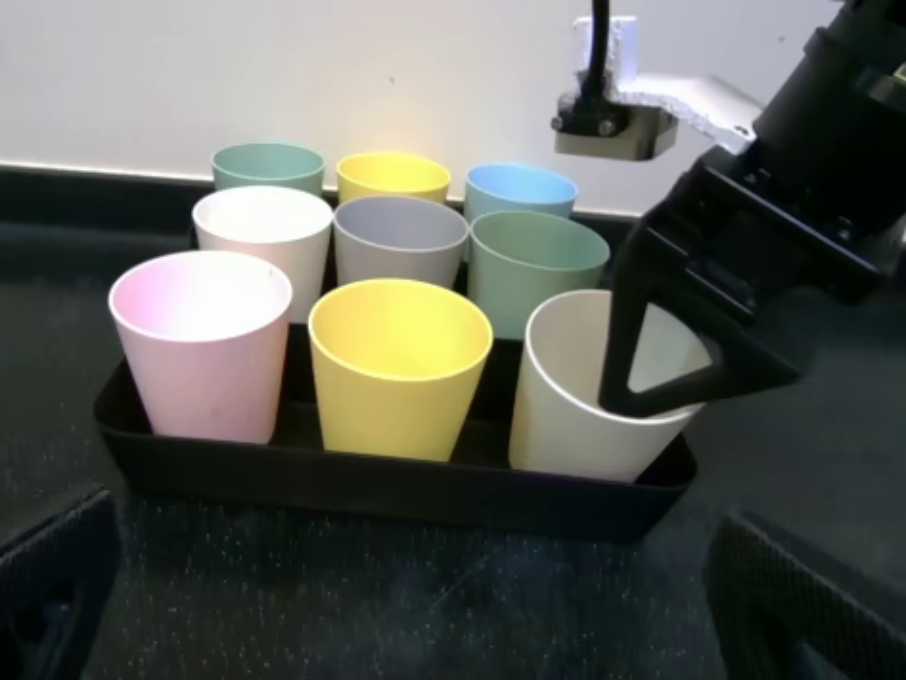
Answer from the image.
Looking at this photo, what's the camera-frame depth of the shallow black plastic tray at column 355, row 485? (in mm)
272 millimetres.
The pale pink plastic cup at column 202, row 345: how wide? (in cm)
6.8 centimetres.
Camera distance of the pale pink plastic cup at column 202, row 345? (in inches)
9.5 inches.
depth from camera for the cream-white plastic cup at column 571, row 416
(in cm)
25.3 centimetres.
